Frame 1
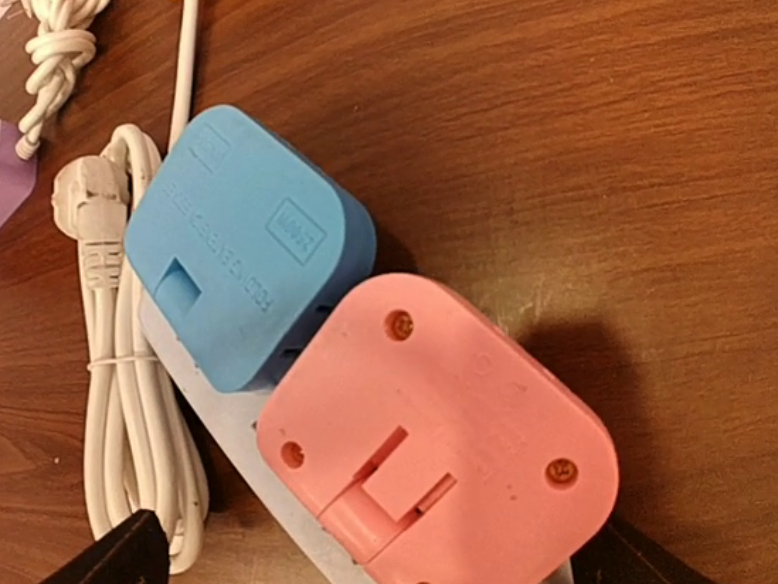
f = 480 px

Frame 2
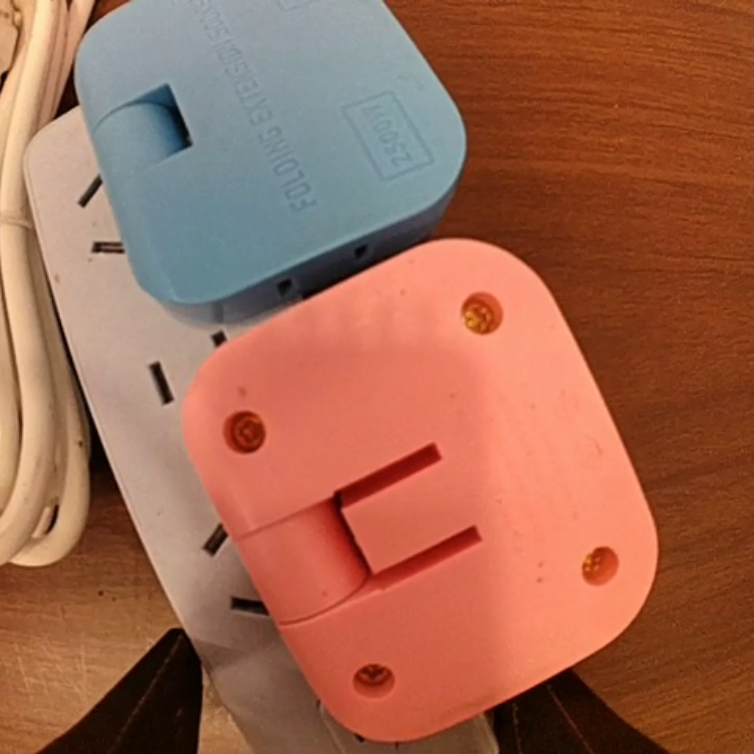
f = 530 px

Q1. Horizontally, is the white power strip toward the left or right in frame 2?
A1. Left

